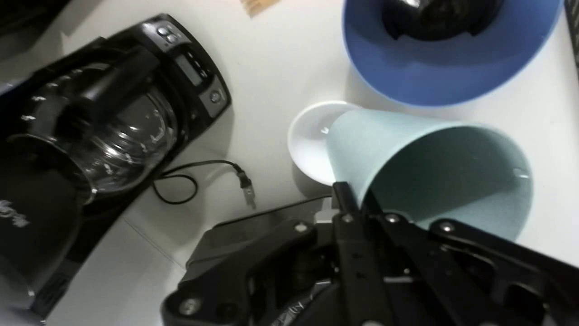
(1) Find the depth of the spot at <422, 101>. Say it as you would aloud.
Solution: thirty-three centimetres
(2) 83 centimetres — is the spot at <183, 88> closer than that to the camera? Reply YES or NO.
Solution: YES
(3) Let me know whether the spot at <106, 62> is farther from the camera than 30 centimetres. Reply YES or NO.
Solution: YES
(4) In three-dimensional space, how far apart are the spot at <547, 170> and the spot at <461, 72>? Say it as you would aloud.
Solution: nineteen centimetres
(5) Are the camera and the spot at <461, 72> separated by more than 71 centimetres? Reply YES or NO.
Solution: NO
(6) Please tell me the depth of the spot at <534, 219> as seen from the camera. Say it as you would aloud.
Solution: forty-five centimetres
